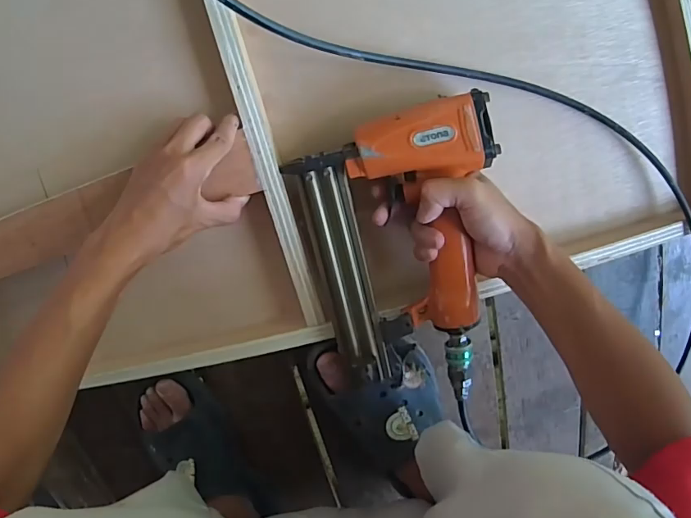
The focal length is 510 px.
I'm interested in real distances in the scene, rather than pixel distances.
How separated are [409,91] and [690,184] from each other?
12.71 inches

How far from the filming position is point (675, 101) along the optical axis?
422 mm

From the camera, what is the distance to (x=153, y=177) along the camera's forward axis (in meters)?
0.357

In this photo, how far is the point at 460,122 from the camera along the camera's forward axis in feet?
1.214

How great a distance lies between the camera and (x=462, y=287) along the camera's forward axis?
1.378 feet

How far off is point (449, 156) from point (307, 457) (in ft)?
1.260

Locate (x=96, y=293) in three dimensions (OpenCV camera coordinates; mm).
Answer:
(-178, 26, 331)

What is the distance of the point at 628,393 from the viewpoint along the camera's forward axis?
313mm

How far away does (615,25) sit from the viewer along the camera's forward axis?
40.0 centimetres

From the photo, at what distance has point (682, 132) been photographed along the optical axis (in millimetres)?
430

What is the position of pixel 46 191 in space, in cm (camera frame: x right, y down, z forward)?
(-29.8, -6.6, 43.9)

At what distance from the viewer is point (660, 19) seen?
1.285 feet

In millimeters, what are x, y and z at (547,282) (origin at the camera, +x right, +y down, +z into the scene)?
(156, 19, 366)

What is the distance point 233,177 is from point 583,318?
30.4cm

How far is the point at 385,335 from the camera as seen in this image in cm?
44.9
